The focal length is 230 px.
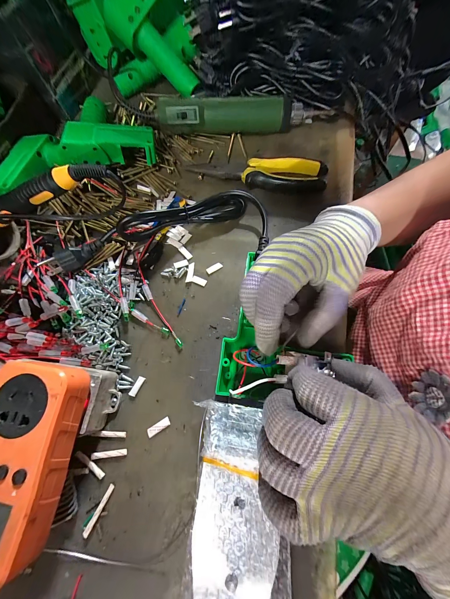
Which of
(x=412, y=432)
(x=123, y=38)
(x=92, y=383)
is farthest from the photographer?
(x=123, y=38)

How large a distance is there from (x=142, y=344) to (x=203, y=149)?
29.9cm

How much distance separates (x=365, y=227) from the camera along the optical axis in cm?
19.5

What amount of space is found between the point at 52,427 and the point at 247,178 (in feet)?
1.052

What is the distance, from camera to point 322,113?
329 millimetres

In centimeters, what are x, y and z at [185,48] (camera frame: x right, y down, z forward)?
(-6.3, -40.0, 35.8)

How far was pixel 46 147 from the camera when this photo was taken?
0.312 metres

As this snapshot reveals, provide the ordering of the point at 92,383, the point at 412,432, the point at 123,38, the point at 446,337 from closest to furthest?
the point at 412,432 → the point at 446,337 → the point at 92,383 → the point at 123,38

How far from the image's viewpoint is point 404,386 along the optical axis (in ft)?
0.637

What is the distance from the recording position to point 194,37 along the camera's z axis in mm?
337

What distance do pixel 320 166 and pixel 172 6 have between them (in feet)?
1.156

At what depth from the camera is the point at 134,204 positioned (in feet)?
0.993

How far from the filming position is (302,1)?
297 mm

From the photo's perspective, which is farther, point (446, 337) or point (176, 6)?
point (176, 6)

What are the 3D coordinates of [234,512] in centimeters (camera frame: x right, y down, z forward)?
(0.7, 15.1, 15.9)

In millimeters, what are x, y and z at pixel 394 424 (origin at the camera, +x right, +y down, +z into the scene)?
(89, 66, 118)

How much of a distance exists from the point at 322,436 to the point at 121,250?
0.900 ft

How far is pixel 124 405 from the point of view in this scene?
0.724 ft

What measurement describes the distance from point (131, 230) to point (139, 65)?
12.22 inches

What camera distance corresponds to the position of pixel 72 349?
0.747 feet

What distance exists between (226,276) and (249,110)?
242 millimetres

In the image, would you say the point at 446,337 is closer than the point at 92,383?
Yes

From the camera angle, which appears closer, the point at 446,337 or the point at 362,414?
the point at 362,414
